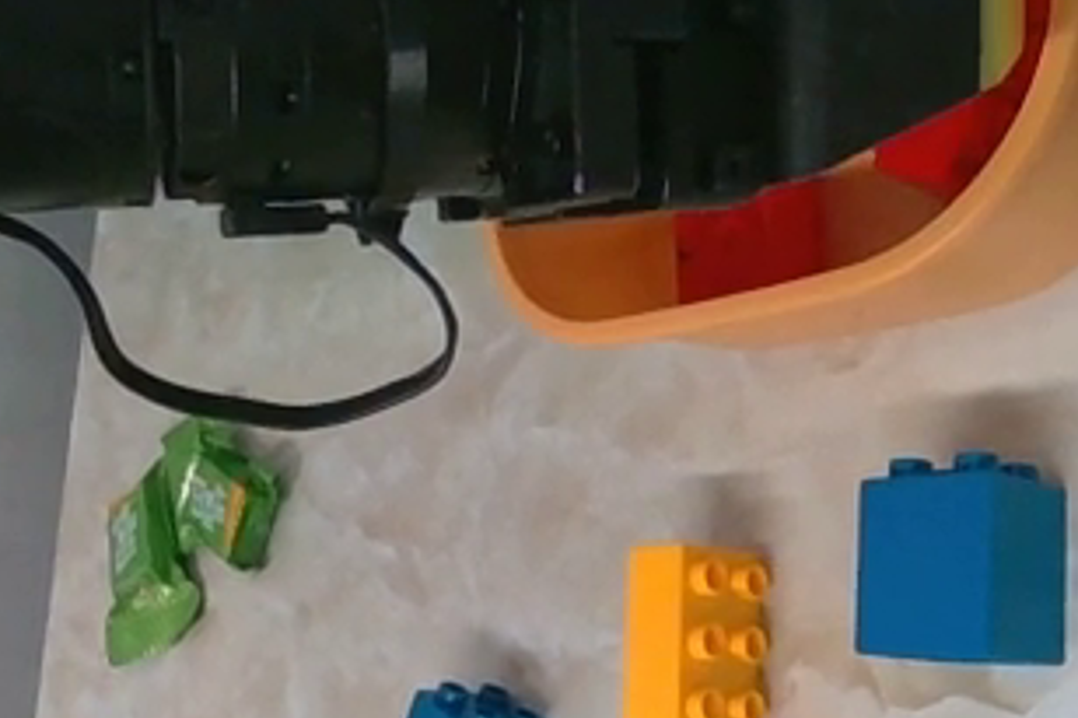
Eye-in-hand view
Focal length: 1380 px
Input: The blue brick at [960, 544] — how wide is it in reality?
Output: The span of the blue brick at [960, 544] from edge to edge is 0.043 m.
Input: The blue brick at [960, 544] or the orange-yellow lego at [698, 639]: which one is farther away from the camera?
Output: Of the blue brick at [960, 544] and the orange-yellow lego at [698, 639], the one sitting further away is the orange-yellow lego.
